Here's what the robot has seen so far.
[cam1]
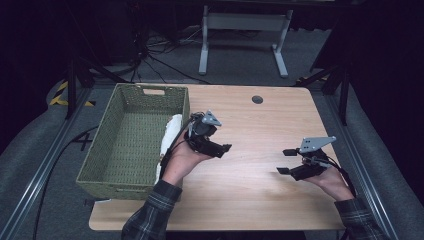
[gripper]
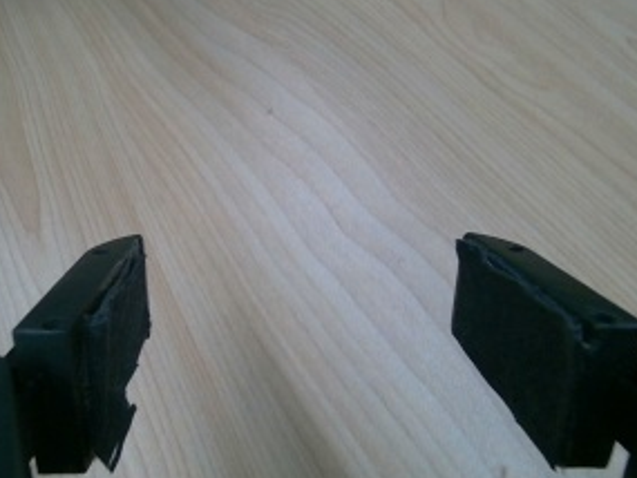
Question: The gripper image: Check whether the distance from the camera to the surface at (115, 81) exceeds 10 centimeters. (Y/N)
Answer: Y

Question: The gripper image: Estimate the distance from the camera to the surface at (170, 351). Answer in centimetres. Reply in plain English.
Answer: In camera coordinates, the surface at (170, 351) has a depth of 16.3 centimeters.

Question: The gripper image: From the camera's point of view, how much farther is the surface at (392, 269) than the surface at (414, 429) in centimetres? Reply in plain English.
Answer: How much farther the surface at (392, 269) is than the surface at (414, 429) from the camera: 2.8 centimeters.

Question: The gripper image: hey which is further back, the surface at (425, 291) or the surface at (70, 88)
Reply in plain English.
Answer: Out of the surface at (425, 291) and the surface at (70, 88), the one further from the camera is the surface at (70, 88).

